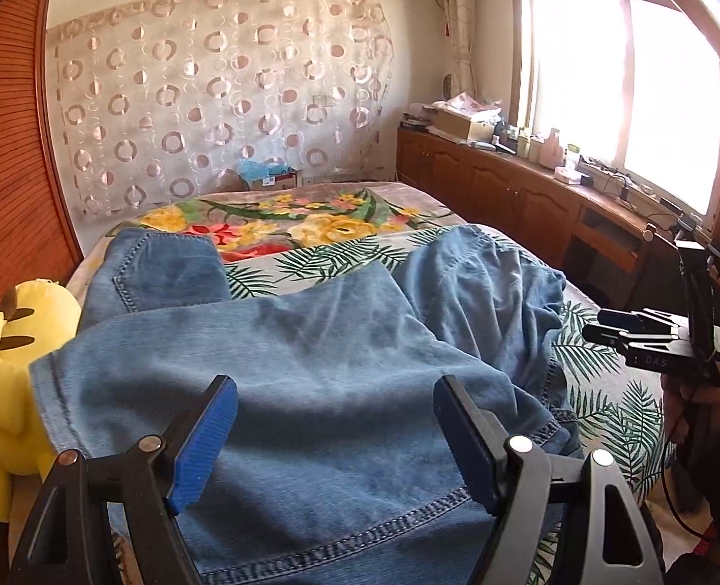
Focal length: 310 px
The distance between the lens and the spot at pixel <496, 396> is 19.0 centimetres.
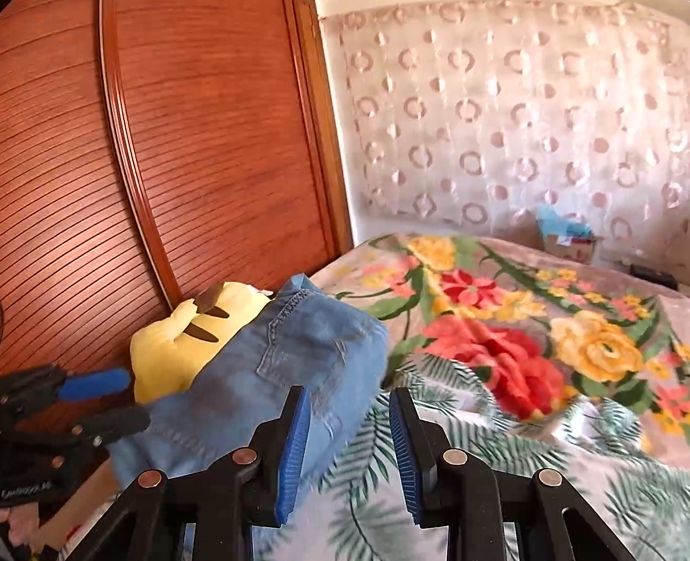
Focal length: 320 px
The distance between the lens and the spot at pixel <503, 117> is 114.6 centimetres.
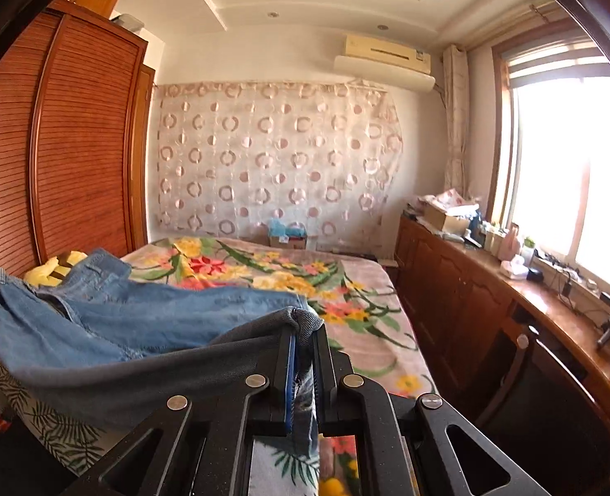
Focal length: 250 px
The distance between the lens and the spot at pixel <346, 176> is 194.4 centimetres.
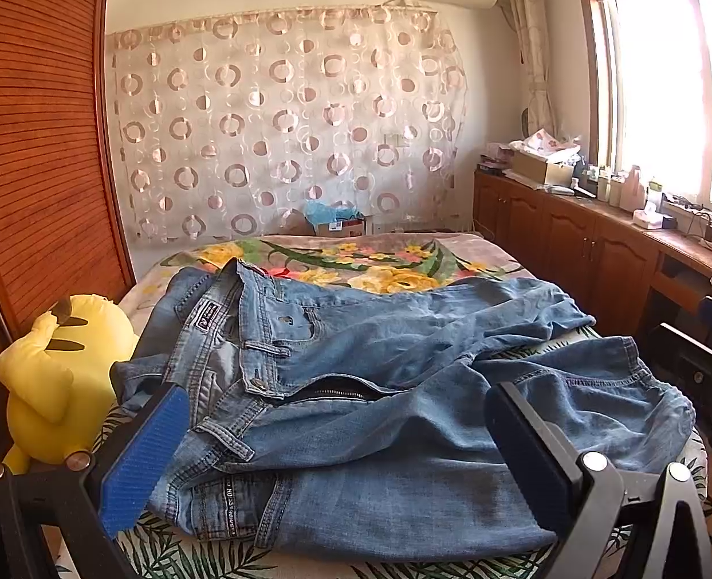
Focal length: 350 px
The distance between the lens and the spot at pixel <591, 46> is 119.8 centimetres.
